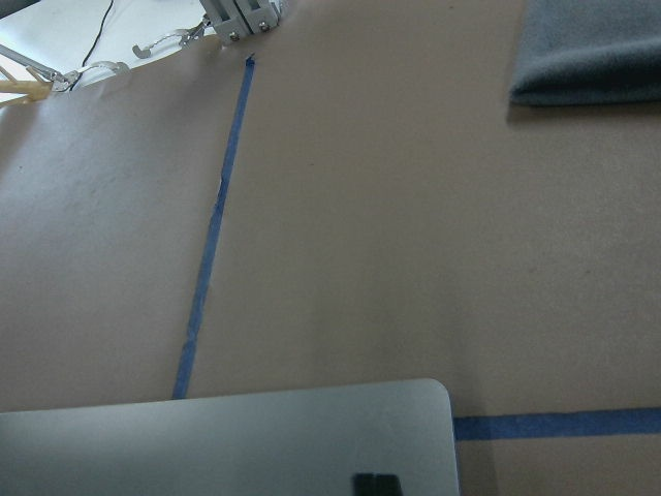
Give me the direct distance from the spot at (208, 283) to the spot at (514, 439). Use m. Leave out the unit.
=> 0.209
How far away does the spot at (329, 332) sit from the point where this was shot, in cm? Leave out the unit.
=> 26.8
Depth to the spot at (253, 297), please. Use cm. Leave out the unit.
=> 30.2
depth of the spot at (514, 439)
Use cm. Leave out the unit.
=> 20.6
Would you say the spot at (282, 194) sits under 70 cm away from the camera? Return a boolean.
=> true
